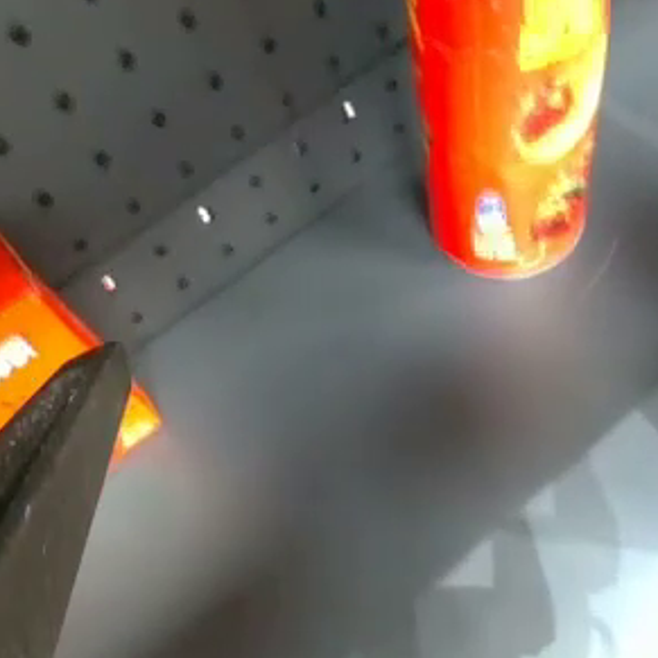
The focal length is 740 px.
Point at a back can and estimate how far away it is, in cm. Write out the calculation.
Pixel: (512, 123)
Edge pixels: (426, 137), (593, 137)
Apparent size = 593 - 426 = 167 px
Real size ~ 5.7 cm
Distance = focal length * real size / apparent size = 740 * 5.7 / 167 = 25.3 cm
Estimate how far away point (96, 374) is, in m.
0.112
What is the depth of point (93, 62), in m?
0.212
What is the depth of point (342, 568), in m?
0.263
